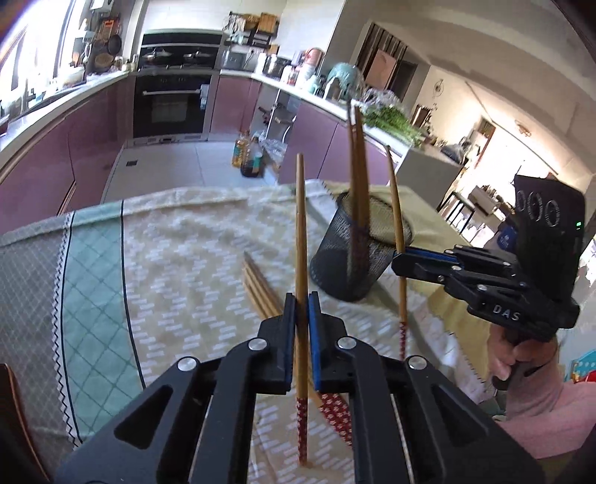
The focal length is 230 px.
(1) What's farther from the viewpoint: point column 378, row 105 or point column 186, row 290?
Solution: point column 378, row 105
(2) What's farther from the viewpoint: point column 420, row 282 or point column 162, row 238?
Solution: point column 420, row 282
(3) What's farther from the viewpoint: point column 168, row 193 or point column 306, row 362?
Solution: point column 168, row 193
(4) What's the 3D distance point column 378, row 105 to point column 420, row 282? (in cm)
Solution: 98.4
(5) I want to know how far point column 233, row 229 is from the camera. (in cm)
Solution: 27.9
